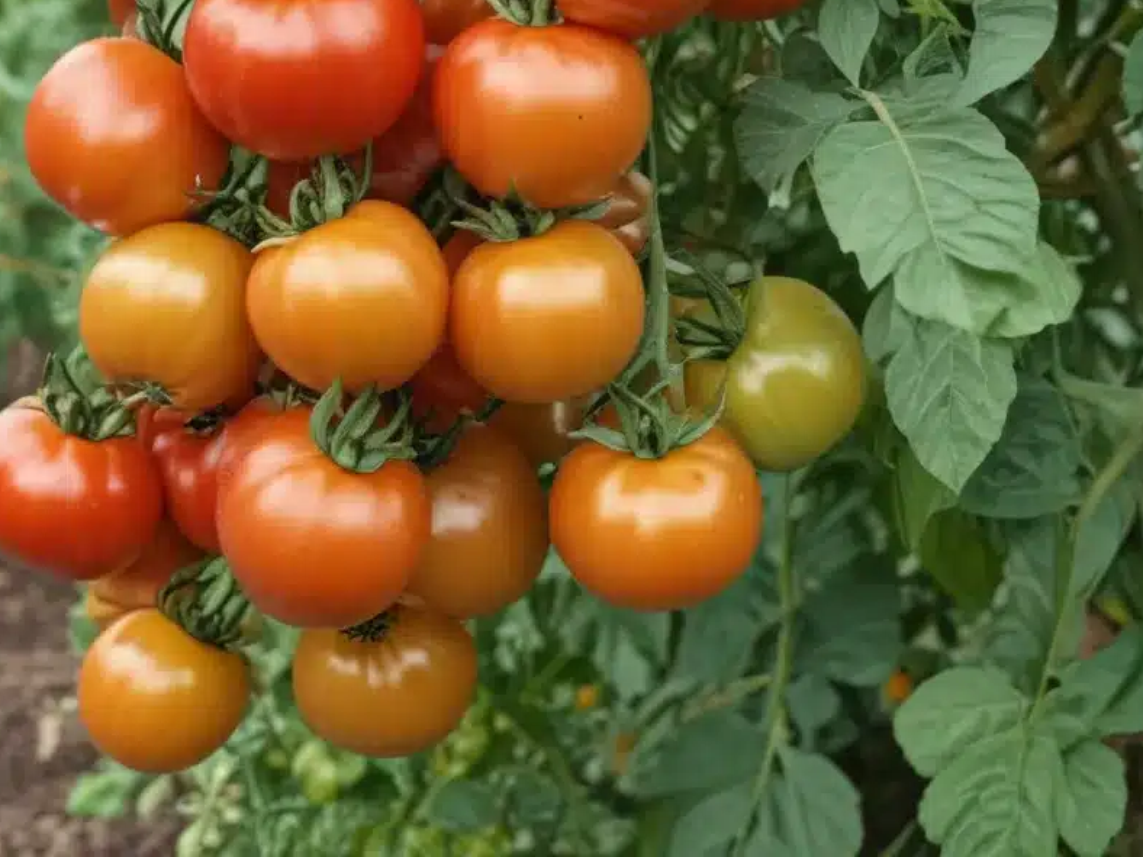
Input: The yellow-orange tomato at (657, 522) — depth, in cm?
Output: 82.7 cm
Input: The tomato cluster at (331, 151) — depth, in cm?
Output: 81.7 cm
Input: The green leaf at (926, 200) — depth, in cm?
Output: 82.5 cm
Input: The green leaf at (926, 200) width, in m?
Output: 0.074 m
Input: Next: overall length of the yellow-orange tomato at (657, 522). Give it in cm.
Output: 6.6 cm
